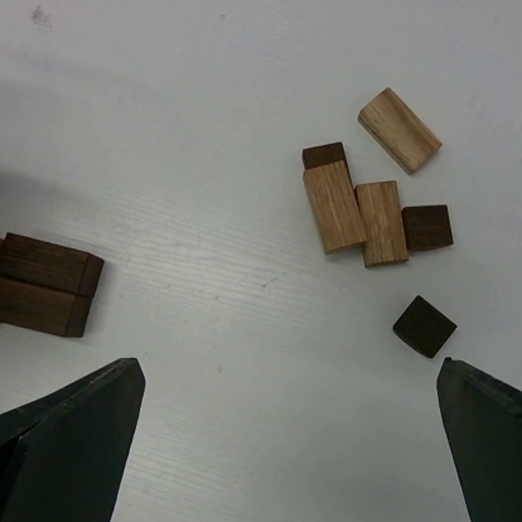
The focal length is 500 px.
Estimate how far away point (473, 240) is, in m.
0.366
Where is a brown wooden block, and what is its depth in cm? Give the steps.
Pixel: (329, 185)
Edges: (323, 166), (346, 248)
Size in pixels = sqrt((346 - 323)^2 + (248 - 166)^2) = 85 px
Real size: about 5.8 cm
Distance from the camera = focal length * real size / size in pixels = 500 * 5.8 / 85 = 34.1 cm
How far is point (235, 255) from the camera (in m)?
0.363
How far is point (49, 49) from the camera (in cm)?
37.6
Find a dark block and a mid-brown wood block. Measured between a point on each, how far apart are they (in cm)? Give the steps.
Dark block: at (424, 328), depth: about 34.4 cm
Mid-brown wood block: at (387, 119), depth: about 35.9 cm
Difference in the image plane: about 15.2 cm
Depth difference = 35.9 - 34.4 = 1.5 cm
Straight-line distance = sqrt(difference in the image plane^2 + depth difference^2) = sqrt(15.2^2 + 1.5^2) = 15.3 cm
